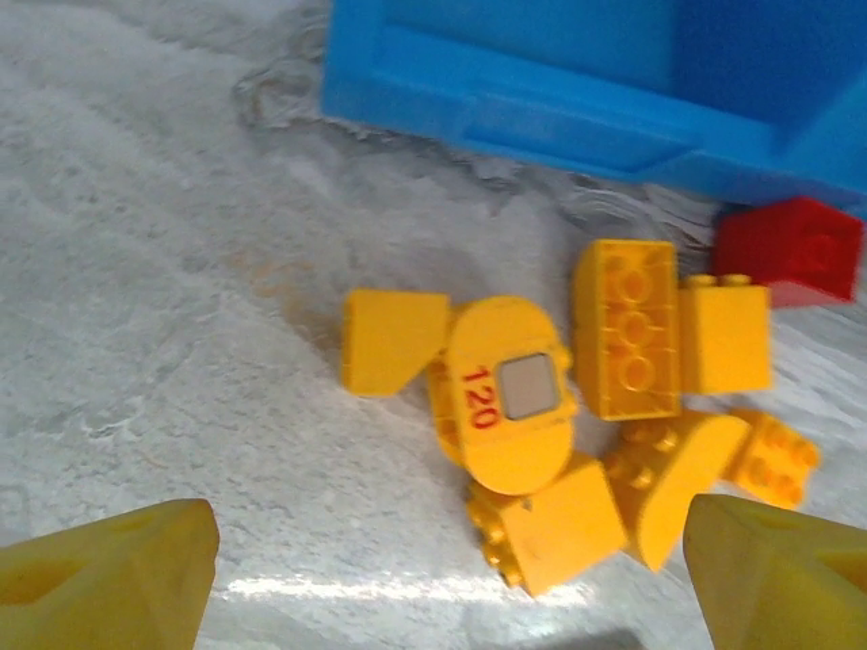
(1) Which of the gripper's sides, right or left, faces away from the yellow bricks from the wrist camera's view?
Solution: left
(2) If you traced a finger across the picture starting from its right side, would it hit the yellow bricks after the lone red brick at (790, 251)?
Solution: yes
